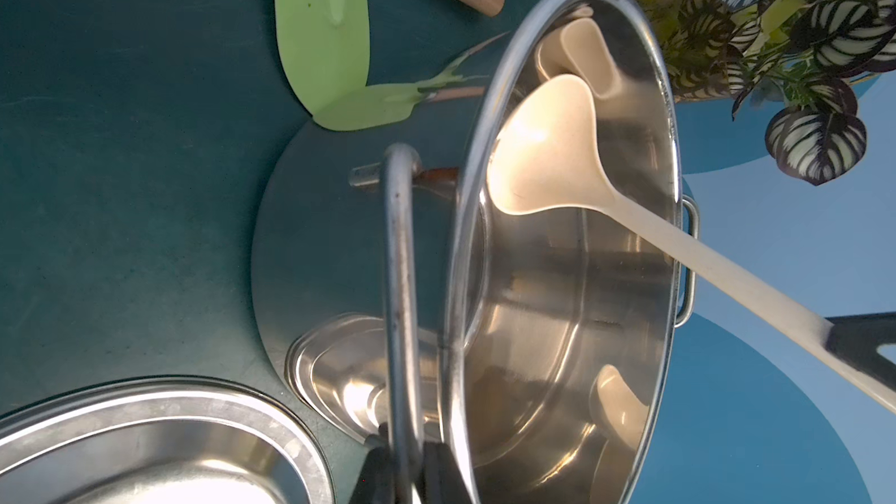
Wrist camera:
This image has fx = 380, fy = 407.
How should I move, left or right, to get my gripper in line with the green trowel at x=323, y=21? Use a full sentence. The side of the gripper that the green trowel at x=323, y=21 is on is the left.
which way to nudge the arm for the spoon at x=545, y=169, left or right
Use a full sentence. Horizontally, the spoon at x=545, y=169 is offset from the gripper to the right.
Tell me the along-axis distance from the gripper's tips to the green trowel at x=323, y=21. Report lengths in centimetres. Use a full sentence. For the fingertips to be even with the green trowel at x=323, y=21, the arm must advance 21.5 centimetres.
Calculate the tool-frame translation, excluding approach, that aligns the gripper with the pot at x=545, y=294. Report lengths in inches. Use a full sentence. To center the pot at x=545, y=294 on the tool axis, the gripper moves 4.2 inches to the right and 4.1 inches down.
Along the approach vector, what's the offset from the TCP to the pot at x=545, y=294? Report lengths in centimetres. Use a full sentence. In the pointing direction, the distance still to close between the jaws and the pot at x=545, y=294 is 18.7 centimetres.
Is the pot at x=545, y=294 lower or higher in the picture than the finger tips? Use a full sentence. The pot at x=545, y=294 is higher in the picture.
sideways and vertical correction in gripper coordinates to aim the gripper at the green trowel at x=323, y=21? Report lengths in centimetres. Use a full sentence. To line the gripper up with the green trowel at x=323, y=21 in its own frame, it should move 6.0 centimetres to the left and 8.4 centimetres up.
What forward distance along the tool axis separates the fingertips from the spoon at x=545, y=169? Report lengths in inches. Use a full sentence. Only counting the approach direction, the spoon at x=545, y=169 is forward of the fingertip plane by 6.6 inches.
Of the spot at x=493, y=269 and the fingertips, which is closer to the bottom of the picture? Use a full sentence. The fingertips are closer to the bottom edge than the spot at x=493, y=269.
